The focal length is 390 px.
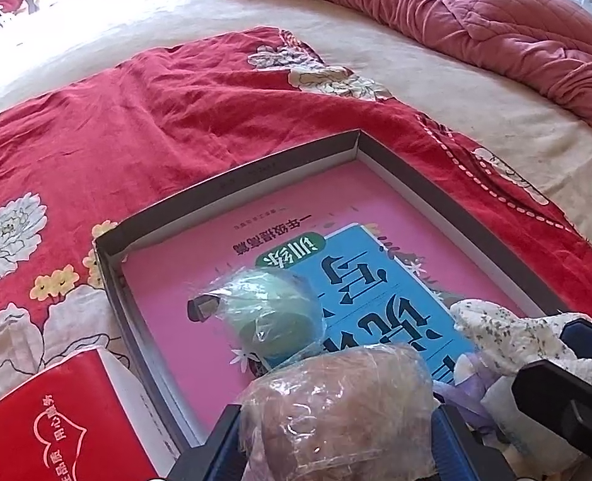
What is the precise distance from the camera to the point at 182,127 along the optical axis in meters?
0.374

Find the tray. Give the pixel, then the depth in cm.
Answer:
[234,181], 28.0 cm

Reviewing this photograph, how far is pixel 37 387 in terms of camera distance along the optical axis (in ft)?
0.380

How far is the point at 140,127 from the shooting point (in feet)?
1.249

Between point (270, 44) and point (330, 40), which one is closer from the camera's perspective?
point (270, 44)

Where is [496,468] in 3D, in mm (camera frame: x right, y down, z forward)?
(47, 52, 70)

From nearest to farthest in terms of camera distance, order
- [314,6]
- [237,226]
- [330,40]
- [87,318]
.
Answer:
[87,318]
[237,226]
[330,40]
[314,6]

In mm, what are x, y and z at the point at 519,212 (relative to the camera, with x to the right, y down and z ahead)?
(189, -31, 293)

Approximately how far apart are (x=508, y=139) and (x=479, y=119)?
0.045 metres

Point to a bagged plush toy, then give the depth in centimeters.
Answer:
[347,427], 9.6 centimeters

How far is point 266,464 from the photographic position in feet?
0.312

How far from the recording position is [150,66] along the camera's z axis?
0.471 metres

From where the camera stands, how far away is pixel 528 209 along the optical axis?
0.292 m

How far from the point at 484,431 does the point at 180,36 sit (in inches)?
27.79

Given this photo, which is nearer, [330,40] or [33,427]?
[33,427]

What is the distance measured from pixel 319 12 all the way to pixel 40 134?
565 millimetres

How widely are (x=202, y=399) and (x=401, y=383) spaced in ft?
0.409

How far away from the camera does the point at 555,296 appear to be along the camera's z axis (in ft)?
0.675

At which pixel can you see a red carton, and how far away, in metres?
(57, 427), 0.107 metres

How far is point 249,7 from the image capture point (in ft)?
2.384
